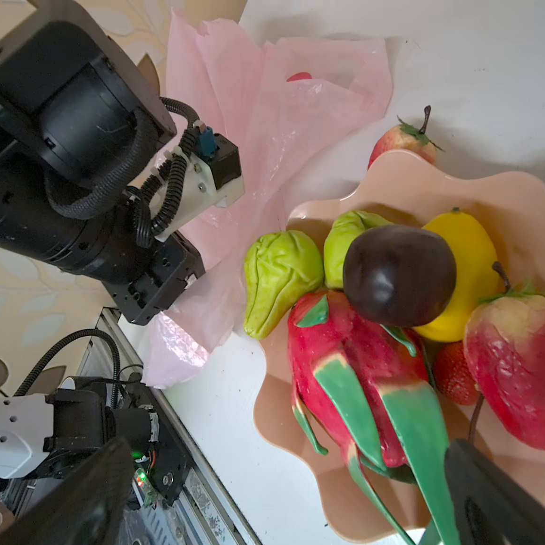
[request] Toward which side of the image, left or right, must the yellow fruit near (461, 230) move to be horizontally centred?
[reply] left
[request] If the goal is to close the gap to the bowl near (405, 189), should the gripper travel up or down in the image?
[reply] up
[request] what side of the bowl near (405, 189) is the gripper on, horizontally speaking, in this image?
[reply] left
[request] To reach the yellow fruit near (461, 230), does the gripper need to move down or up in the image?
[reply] up
